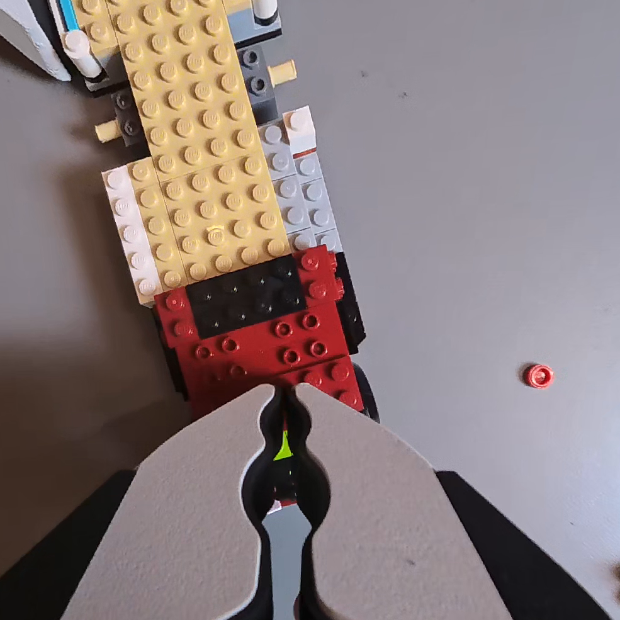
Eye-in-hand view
The scene depth at the vehicle located at column 200, row 133 is 0.162 meters.
The additional distance from the camera to the surface at column 206, row 363, beyond the surface at column 306, row 576, is 0.079 meters.
The distance from the camera to the single red round stud located at column 539, row 375 is 0.171 meters.
The camera sees the surface at column 462, row 379 at a depth of 0.171 meters.
From the look of it, the surface at column 420, row 104 is 0.183 meters from the camera.
The camera sees the surface at column 343, row 186 at a depth of 0.180 meters.
The range from the camera to the surface at column 551, row 234 is 0.177 meters.
